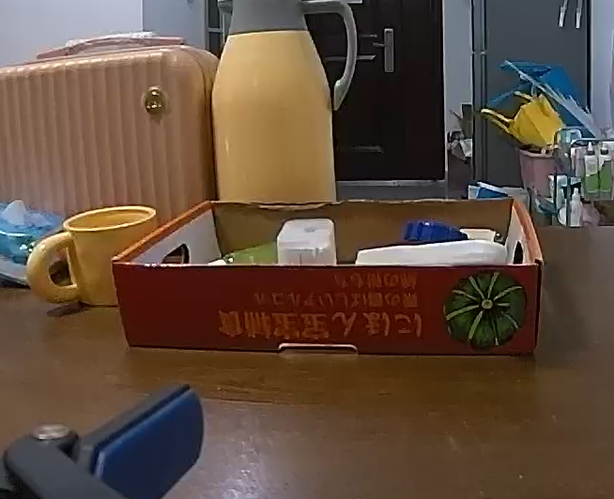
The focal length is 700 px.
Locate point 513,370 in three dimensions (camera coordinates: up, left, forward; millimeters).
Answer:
(-85, -141, 467)

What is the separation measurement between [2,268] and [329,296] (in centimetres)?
41.2

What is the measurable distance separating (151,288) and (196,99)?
12.15 inches

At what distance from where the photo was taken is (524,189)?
3021 mm

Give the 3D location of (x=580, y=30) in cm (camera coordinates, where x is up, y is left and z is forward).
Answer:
(102.3, -124.3, 294.8)

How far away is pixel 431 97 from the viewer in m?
4.778

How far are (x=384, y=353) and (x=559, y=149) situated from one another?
6.769 ft

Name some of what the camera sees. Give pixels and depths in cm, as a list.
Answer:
- box [328, 310]: 50.6 cm

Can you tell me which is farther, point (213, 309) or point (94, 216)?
point (94, 216)

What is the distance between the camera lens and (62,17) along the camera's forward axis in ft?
9.761

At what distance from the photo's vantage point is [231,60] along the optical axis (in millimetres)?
761

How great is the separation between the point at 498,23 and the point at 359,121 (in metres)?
1.971

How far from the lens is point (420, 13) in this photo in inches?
182.67

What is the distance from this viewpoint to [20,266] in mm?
714

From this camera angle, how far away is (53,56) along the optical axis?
826 millimetres

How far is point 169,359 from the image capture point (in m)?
0.526

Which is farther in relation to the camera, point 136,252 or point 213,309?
point 136,252
